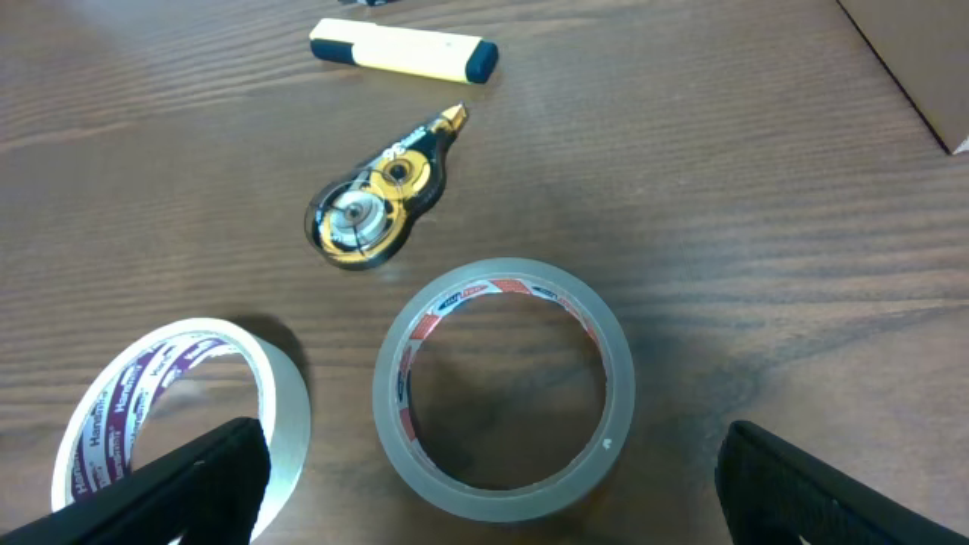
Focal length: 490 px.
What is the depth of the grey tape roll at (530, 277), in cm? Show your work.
Real size ≈ 9.3 cm
Opposite edges: (373, 390), (633, 390)
Size in the image = 633 - 373 = 260 px
Distance = focal length * real size / size in the image = 490 * 9.3 / 260 = 17.5 cm
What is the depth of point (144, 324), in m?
0.238
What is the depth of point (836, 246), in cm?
18.1
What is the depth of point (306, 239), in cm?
23.9
